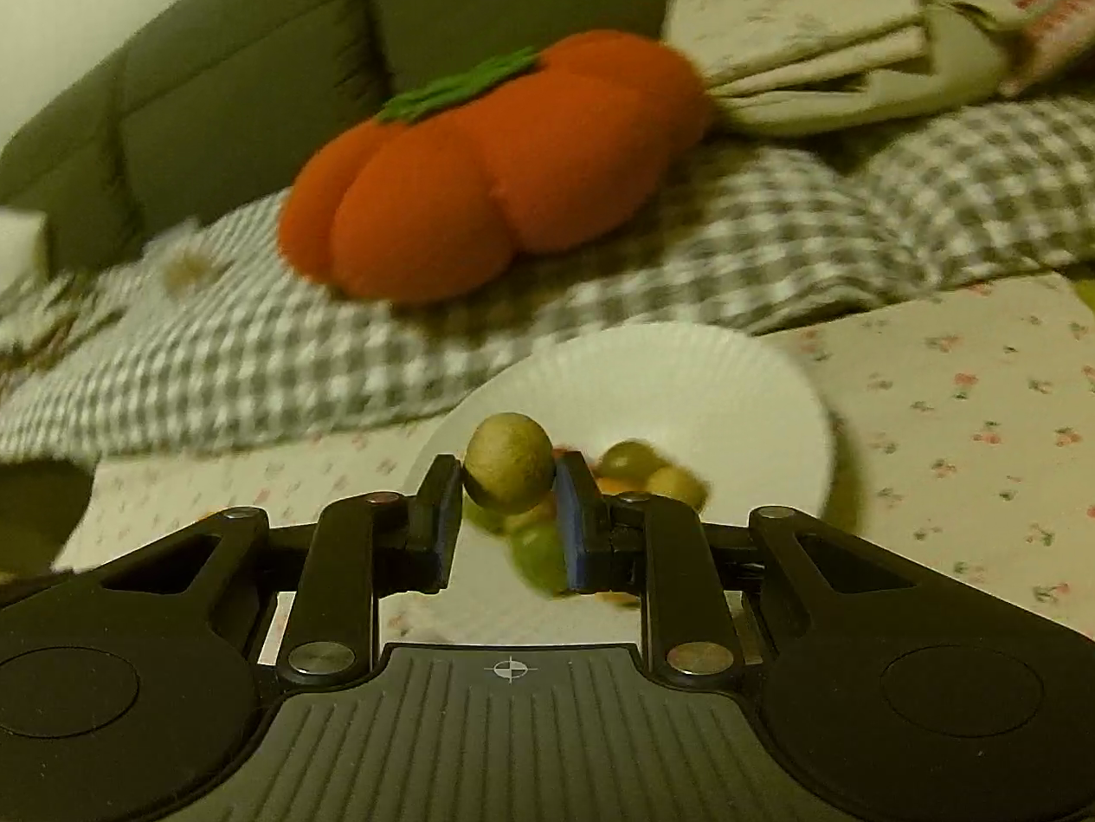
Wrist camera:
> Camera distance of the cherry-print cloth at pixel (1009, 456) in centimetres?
23.4 cm.
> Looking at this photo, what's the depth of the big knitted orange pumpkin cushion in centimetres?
40.3 cm.
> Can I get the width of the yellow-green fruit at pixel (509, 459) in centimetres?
1.9 cm.
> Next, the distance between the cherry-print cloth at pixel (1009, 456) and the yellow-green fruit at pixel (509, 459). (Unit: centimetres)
25.9 cm.
